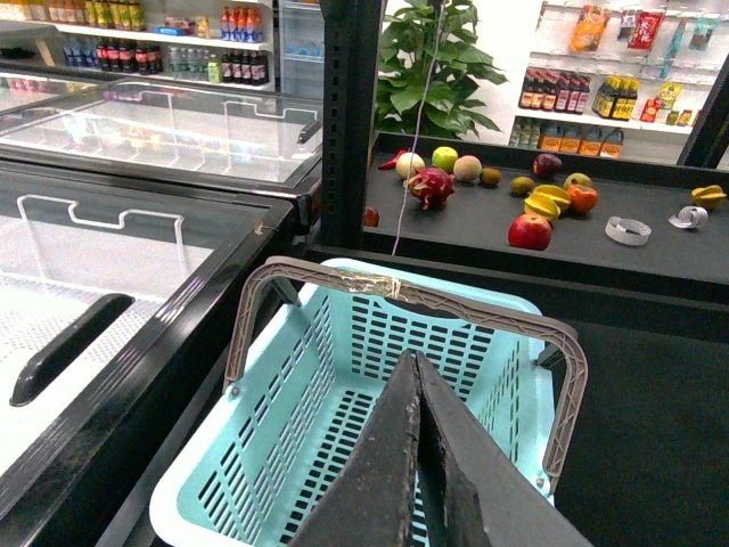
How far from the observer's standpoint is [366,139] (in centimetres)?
81.0

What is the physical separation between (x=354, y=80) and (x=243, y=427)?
1.869 ft

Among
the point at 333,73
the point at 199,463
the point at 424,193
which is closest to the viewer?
the point at 199,463

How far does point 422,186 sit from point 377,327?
652mm

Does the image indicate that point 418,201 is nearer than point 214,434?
No

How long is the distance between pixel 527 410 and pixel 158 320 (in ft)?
1.39

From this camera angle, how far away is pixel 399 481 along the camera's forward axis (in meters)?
0.06

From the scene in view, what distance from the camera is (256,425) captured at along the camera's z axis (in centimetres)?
44.7

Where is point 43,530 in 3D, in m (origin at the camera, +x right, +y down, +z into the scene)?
(-0.240, 0.187, 0.337)

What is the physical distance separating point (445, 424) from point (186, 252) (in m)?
0.85

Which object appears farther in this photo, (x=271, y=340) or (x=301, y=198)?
(x=301, y=198)

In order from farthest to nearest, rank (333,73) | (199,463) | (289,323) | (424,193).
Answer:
(424,193)
(333,73)
(289,323)
(199,463)

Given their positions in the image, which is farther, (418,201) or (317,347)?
(418,201)

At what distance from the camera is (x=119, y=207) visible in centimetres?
84.0

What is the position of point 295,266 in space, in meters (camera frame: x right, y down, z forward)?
(-0.058, -0.011, 0.383)

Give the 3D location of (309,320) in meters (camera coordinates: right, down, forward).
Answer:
(-0.066, 0.049, 0.550)

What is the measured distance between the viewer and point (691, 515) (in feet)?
1.86

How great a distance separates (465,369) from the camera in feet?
2.08

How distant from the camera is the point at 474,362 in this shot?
62.7 centimetres

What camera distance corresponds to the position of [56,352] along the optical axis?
464 mm

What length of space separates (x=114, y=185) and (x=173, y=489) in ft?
2.31

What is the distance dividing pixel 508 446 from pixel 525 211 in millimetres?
926

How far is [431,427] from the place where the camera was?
77mm
